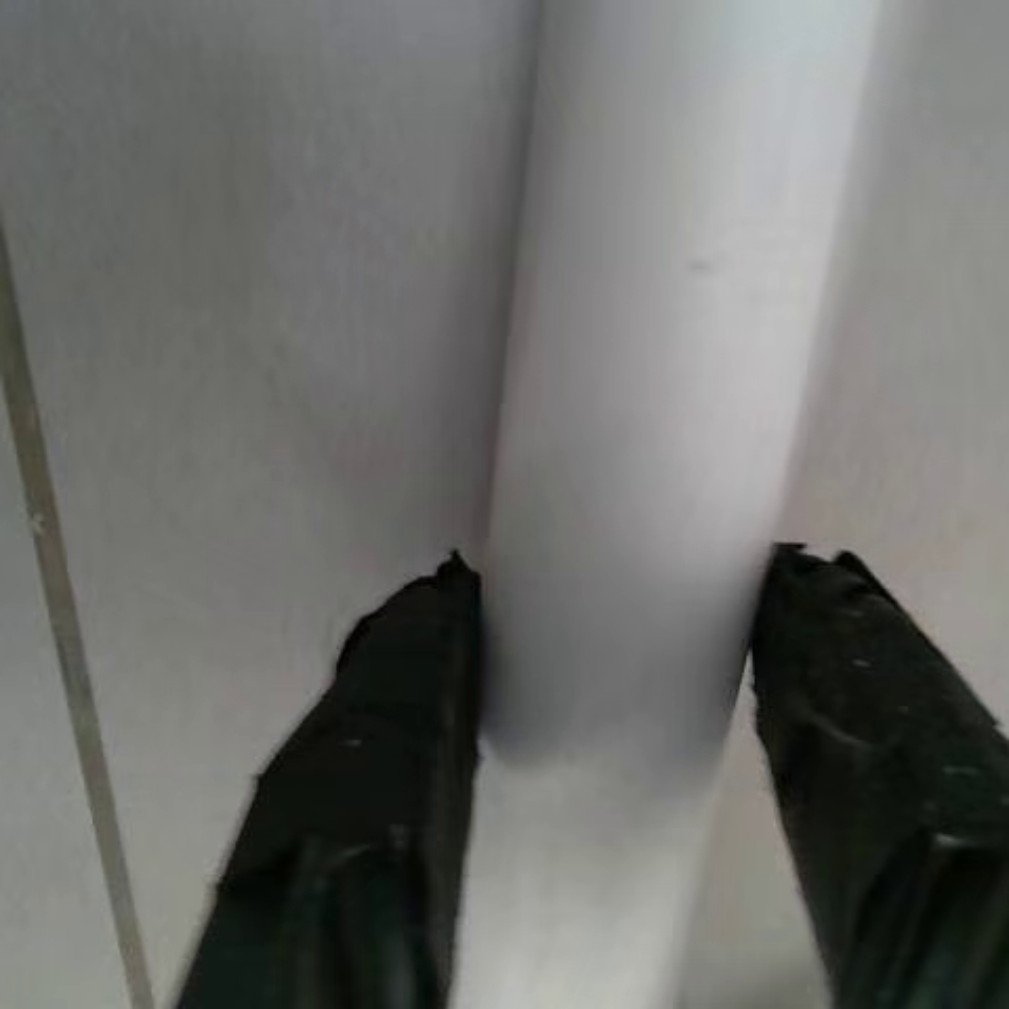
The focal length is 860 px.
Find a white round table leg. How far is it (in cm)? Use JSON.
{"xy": [673, 274], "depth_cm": 7.4}
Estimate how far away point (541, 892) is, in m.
0.10
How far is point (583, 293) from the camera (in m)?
0.08
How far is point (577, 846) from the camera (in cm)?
9.4
